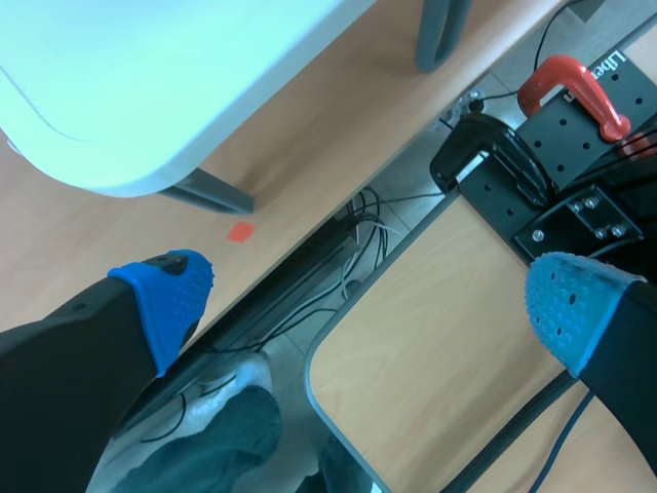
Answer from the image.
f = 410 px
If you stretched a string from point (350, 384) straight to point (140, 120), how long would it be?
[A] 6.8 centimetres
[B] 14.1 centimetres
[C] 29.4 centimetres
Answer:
[C]
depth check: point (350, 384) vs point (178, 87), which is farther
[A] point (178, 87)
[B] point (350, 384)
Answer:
[B]
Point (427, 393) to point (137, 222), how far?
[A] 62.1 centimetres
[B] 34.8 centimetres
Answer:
[B]
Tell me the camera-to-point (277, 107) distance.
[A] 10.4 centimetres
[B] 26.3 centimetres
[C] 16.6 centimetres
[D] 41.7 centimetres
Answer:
[D]
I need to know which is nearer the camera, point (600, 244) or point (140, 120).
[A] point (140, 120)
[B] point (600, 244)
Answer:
[A]
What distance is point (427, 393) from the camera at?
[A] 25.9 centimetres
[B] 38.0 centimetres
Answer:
[B]
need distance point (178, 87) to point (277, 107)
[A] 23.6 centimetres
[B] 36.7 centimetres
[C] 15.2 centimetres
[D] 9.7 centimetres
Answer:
[A]
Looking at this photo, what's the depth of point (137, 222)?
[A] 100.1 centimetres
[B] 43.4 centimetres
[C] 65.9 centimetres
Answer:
[B]
